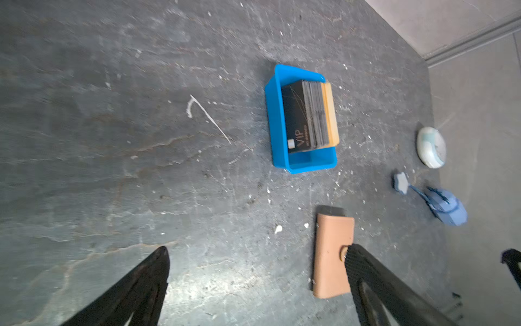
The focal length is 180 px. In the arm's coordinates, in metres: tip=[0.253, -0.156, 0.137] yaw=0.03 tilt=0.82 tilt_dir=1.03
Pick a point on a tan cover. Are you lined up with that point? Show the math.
Tan cover: pixel (335, 230)
Where the gripper would land if lowered straight down: (201, 225)
Offset right in the picture ~ 0.198 m
Offset up in the picture ~ -0.021 m
Picture right, in the arm's axes = (cos(yaw), sin(yaw)) = (cos(0.03), sin(0.03)) = (1.000, 0.030)
Picture up, in the arm's axes = (-sin(yaw), cos(yaw)) = (-0.030, 1.000)
Move = offset right * picture right + offset up * picture up = 0.198 * (1.000, 0.030) + (-0.021) * (-0.030, 1.000) = (0.199, -0.015) m
Target = tip + move = (0.253, -0.156) + (0.199, -0.015) = (0.452, -0.171) m
Distance to move = sqrt(0.199**2 + (-0.015)**2) = 0.200 m
Lined up (within 0.02 m)? 0.200 >= 0.02, so no
